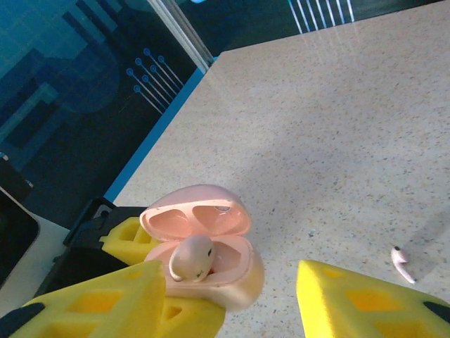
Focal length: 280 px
Hey, is the whitish earbud @ (191,260) within 0.027m of your fingertips right now? (Y/N)
Answer:
Y
pointing at the pale pink case @ (209,210): required horizontal and vertical move
Answer in meters. Answer in a sentence.
Answer:
The alignment correction needed for the pale pink case @ (209,210) in the gripper frame is 0.01m to the left and 0.01m up.
Project the fingertip-to-pale pink case @ (209,210) vector onto the approach axis: how long is it? Answer in meters. Answer in a sentence.
Answer:
Ignoring sideways offset, the pale pink case @ (209,210) is ahead of the fingertips along the approach axis by 0.02m.
